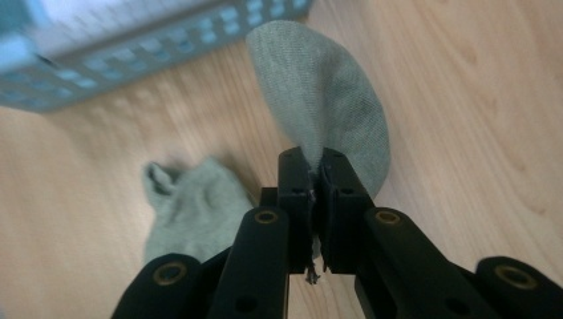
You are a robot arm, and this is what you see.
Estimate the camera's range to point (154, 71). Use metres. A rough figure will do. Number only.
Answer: 0.19
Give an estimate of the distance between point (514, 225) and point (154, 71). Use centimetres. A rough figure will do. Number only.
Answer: 27
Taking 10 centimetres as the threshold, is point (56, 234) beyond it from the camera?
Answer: yes
